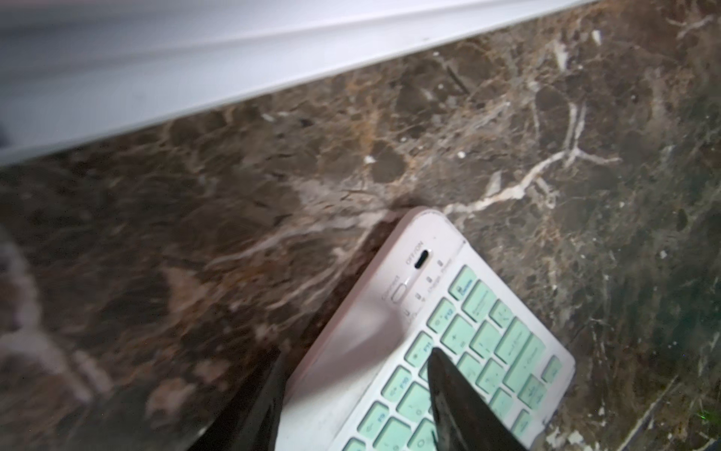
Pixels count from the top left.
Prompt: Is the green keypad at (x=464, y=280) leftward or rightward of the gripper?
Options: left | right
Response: right

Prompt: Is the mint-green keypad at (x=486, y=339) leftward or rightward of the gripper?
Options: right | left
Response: right

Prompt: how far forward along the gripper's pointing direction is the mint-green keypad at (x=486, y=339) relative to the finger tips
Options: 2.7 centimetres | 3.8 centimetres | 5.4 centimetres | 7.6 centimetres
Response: 2.7 centimetres

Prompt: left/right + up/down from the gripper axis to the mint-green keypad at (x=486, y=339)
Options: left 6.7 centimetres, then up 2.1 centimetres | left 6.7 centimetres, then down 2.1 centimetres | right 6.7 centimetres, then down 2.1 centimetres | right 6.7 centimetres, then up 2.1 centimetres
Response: right 6.7 centimetres, then down 2.1 centimetres

